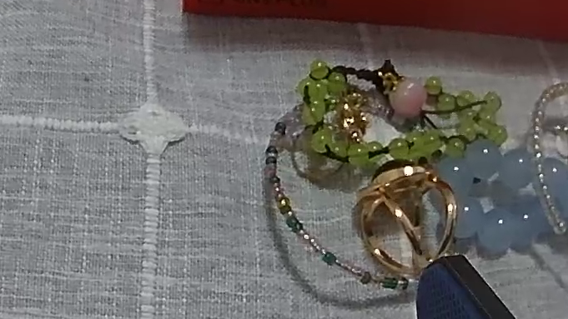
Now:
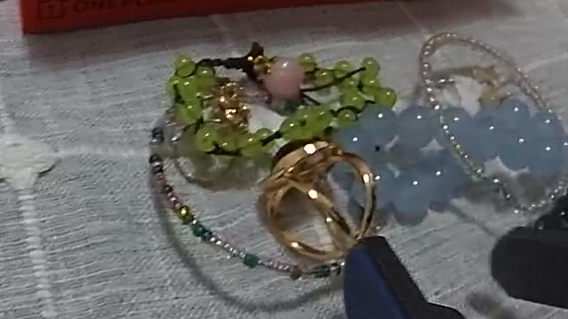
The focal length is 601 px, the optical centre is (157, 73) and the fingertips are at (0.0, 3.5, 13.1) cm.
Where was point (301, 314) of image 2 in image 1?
[364, 316]
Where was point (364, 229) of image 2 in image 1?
[443, 253]
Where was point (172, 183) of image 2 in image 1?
[281, 174]
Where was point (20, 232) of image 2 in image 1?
[141, 190]
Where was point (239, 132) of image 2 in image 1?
[352, 140]
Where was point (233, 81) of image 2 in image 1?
[360, 91]
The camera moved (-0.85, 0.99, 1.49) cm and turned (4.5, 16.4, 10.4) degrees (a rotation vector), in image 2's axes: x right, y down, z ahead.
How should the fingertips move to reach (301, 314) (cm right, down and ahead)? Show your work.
In image 1: (364, 316)
Lens distortion: too large to triangulate
Depth by eye ≈ 11.5 cm
Right of the camera ≈ 3.0 cm
Down from the camera ≈ 5.0 cm
Offset = (right, down, depth) − fingertips = (3.0, 5.0, 11.5) − (0.0, 3.5, 13.1) = (3.0, 1.5, -1.6) cm
Between the fingers? maybe
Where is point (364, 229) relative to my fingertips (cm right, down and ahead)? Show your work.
In image 1: (443, 253)
Lens distortion: too large to triangulate
Depth by eye ≈ 13.1 cm
Right of the camera ≈ 4.8 cm
Down from the camera ≈ 3.6 cm
Offset = (right, down, depth) − fingertips = (4.8, 3.6, 13.1) − (0.0, 3.5, 13.1) = (4.8, 0.1, 0.0) cm
Between the fingers? maybe
